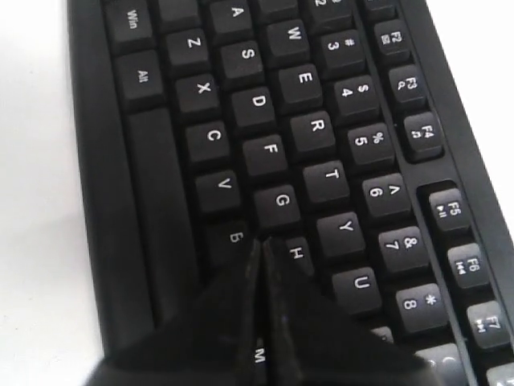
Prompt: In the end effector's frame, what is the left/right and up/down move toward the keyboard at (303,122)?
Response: 0.016 metres right, 0.042 metres up

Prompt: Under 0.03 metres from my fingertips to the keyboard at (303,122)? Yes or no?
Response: no

